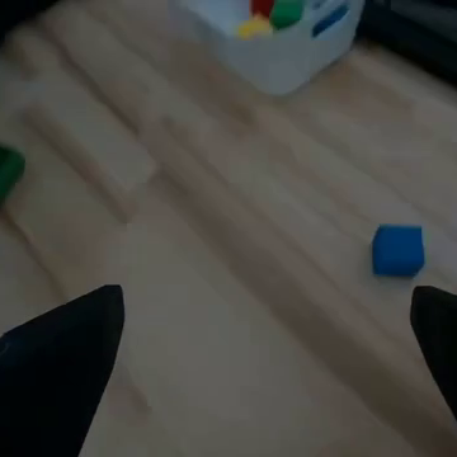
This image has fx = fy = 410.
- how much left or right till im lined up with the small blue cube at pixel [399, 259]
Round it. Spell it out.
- right: eleven centimetres
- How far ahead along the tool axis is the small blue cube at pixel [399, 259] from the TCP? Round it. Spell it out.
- seventeen centimetres
